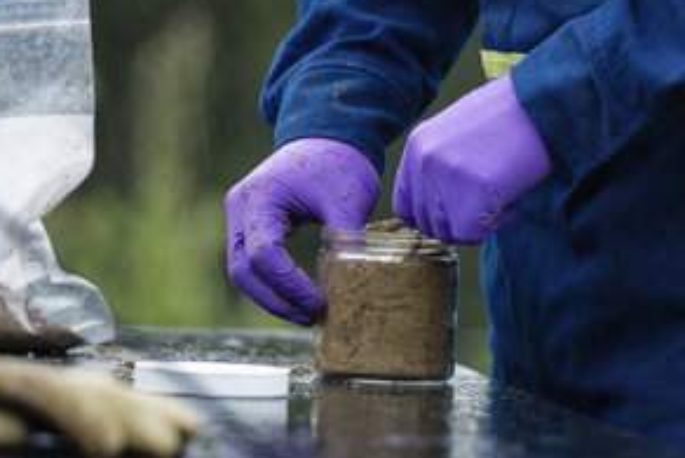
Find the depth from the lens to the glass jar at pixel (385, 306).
It's about 53.8 in away.
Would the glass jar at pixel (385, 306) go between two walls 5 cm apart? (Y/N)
N.
